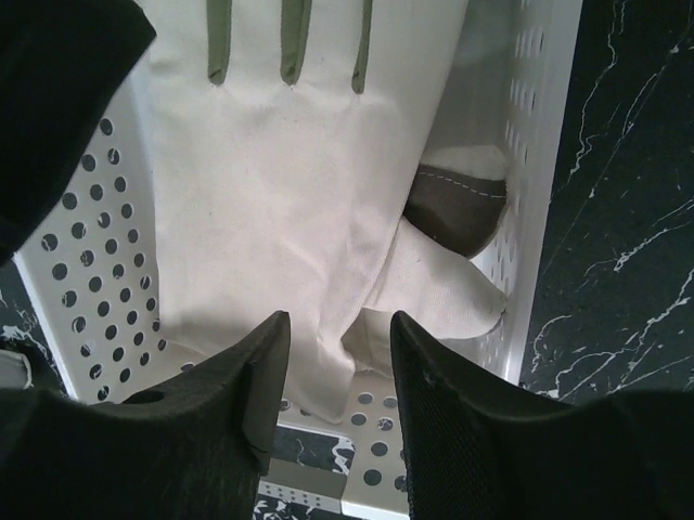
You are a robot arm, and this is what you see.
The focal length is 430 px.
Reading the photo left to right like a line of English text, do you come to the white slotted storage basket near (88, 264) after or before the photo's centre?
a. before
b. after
a
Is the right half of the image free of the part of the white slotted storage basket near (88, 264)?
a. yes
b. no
a
